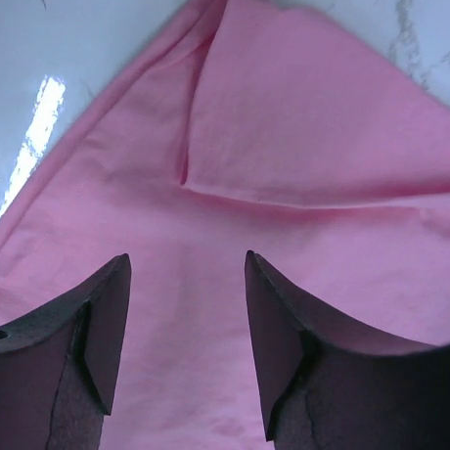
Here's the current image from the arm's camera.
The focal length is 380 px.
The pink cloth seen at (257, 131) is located 10.5 cm from the end effector's fingertips.
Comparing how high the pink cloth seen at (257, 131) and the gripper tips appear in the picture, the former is higher.
